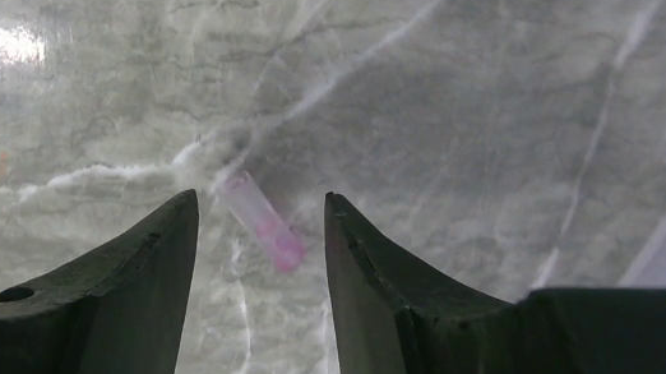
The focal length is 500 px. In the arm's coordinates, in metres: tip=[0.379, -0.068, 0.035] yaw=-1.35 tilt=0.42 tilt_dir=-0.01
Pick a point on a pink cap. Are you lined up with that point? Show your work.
Pink cap: pixel (288, 253)
Where the gripper would land: (254, 165)
Offset right in the picture ≈ 0.013 m
Offset up in the picture ≈ -0.040 m
Picture right, in the arm's axes = (cos(yaw), sin(yaw)) = (cos(-1.35), sin(-1.35)) = (0.219, -0.976)
Picture up, in the arm's axes = (-sin(yaw), cos(yaw)) = (0.976, 0.219)
Move = offset right × picture right + offset up × picture up = 0.013 × (0.219, -0.976) + (-0.040) × (0.976, 0.219) = (-0.036, -0.021) m
Target = tip + move = (0.379, -0.068) + (-0.036, -0.021) = (0.343, -0.089) m
Distance to move = √((-0.036)² + (-0.021)²) = 0.042 m
Lined up (within 0.02 m)? 0.042 ≥ 0.02, so no
